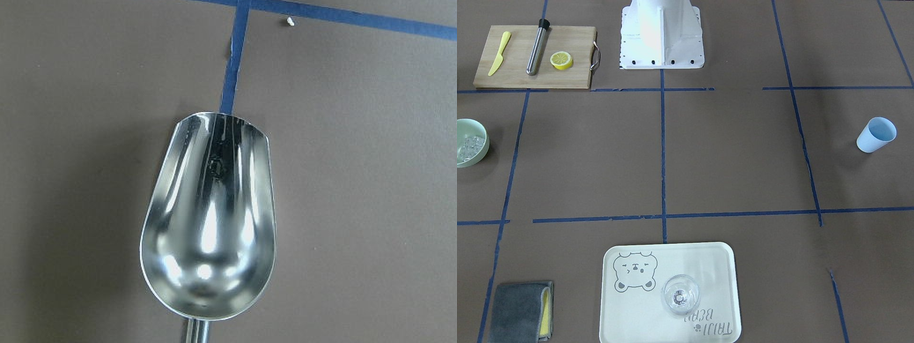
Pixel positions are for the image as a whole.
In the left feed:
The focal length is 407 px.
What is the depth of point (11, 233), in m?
0.331
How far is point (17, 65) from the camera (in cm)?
32.3
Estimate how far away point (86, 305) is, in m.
0.332
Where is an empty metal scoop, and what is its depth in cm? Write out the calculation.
Position in the image: (210, 228)
Edge pixels: (143, 227), (275, 227)
Size in the image = 275 − 143 = 132 px
True size ≈ 9.8 cm
Distance from the camera = focal length × true size / size in the image = 407 × 9.8 / 132 = 30.2 cm
